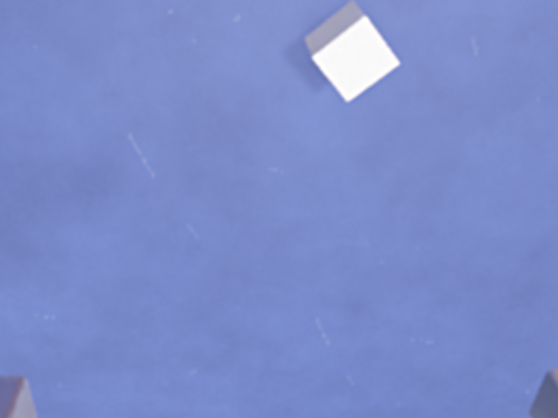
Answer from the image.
Query: How far back from the lens is the block at [350, 50]?
[a] 46.8 cm
[b] 23.7 cm
Result: b
Query: Say the depth of the spot at [203, 129].
[a] 44.3 cm
[b] 27.9 cm
Result: b
Query: Estimate depth: the spot at [213, 211].
[a] 66.8 cm
[b] 14.3 cm
[c] 30.9 cm
[d] 144.7 cm
Result: c
